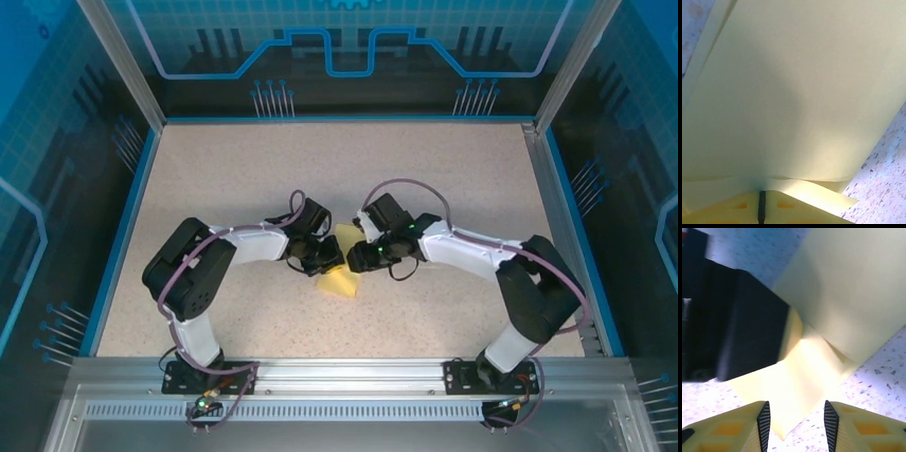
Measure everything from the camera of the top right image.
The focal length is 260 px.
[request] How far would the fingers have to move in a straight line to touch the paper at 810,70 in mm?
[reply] The distance from the fingertips to the paper at 810,70 is 51 millimeters.
